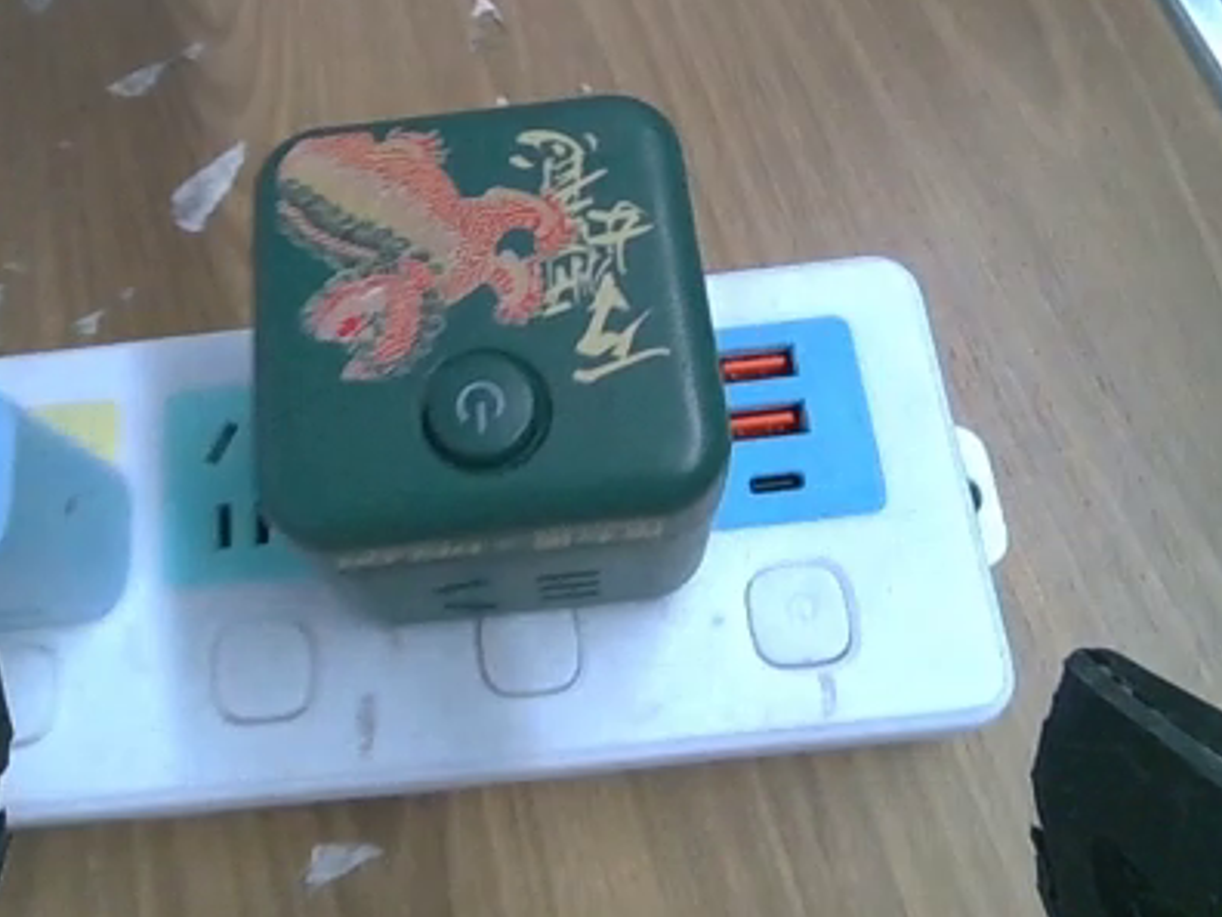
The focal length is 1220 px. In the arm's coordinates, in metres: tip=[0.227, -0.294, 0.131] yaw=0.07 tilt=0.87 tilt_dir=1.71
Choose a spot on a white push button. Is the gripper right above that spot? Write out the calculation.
White push button: pixel (800, 619)
Going straight down, the gripper lands at: (572, 785)
Error right in the image ≈ 0.036 m
Error up in the image ≈ 0.024 m
Image right, in the arm's axes = (cos(yaw), sin(yaw)) = (cos(0.07), sin(0.07)) = (0.998, 0.070)
Image up, in the arm's axes = (-sin(yaw), cos(yaw)) = (-0.070, 0.998)
Move = error right × image right + error up × image up = 0.036 × (0.998, 0.070) + 0.024 × (-0.070, 0.998) = (0.034, 0.026) m
New position = tip + move = (0.227, -0.294) + (0.034, 0.026) = (0.261, -0.268) m
Length of the move = √(0.034² + 0.026²) = 0.043 m
Lined up (within 0.02 m)? 0.043 ≥ 0.02, so no
